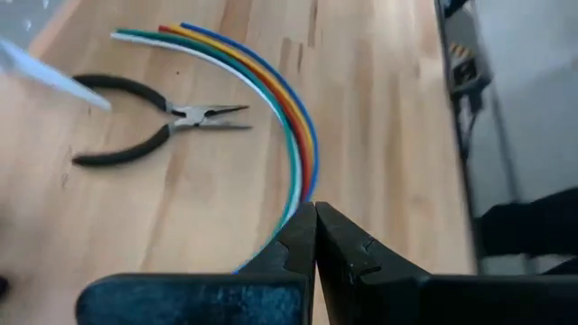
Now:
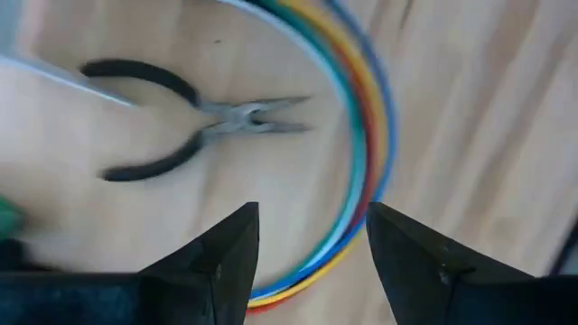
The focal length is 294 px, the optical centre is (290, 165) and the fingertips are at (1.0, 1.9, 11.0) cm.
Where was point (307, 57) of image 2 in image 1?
[242, 83]
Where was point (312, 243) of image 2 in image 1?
[273, 221]
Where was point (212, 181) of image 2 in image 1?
[176, 170]
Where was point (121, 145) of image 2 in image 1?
[96, 143]
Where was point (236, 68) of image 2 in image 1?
[192, 88]
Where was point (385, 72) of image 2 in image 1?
[296, 94]
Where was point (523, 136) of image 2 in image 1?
[400, 134]
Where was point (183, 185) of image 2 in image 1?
[151, 172]
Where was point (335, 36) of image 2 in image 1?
[259, 72]
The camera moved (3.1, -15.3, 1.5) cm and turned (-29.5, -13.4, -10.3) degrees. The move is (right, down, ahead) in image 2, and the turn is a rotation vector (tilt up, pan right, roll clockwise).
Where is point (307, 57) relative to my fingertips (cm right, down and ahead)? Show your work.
Same point in image 1: (242, 83)
Lens distortion: small
Corrected for the turn = (242, 83) rotated by (29.5, 13.4, 10.3) degrees = (346, -132)
Shift in y = -132 - 57 = -189 px
Pixels from centre = -132 - 165 = -297 px
Depth = (focal length × move down - pixels from centre × move ahead) / shift = (294 × (-15.3) - (-297) × 1.5) / (-189) = (-4498.2 - (-445.5)) / (-189) = -4052.7 / (-189) = 21.4 cm
Right of the camera = (x - centre x) × depth / focal length = (307 - 290) × 21.4 / 294 = 1.2 cm
Down from the camera = (y - centre y) × depth / focal length = (57 - 165) × 21.4 / 294 = -7.9 cm
From the fingertips = (right, down, depth) - fingertips = (1.2, -7.9, 21.4) - (1.0, 1.9, 11.0) = (0.2, -9.8, 10.4) cm
Is that point where the fingertips would close? no
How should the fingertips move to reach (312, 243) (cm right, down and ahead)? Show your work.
Same point in image 1: (273, 221)
Lens distortion: small
Corrected for the turn = (273, 221) rotated by (29.5, 13.4, 10.3) degrees = (348, 68)
Shift in y = 68 - 243 = -175 px
Pixels from centre = 68 - 165 = -97 px
Depth = (focal length × move down - pixels from centre × move ahead) / shift = (294 × (-15.3) - (-97) × 1.5) / (-175) = (-4498.2 - (-145.5)) / (-175) = -4352.7 / (-175) = 24.9 cm
Right of the camera = (x - centre x) × depth / focal length = (312 - 290) × 24.9 / 294 = 1.9 cm
Down from the camera = (y - centre y) × depth / focal length = (243 - 165) × 24.9 / 294 = 6.6 cm
From the fingertips = (right, down, depth) - fingertips = (1.9, 6.6, 24.9) - (1.0, 1.9, 11.0) = (0.9, 4.7, 13.9) cm
Is that point where the fingertips would close? no
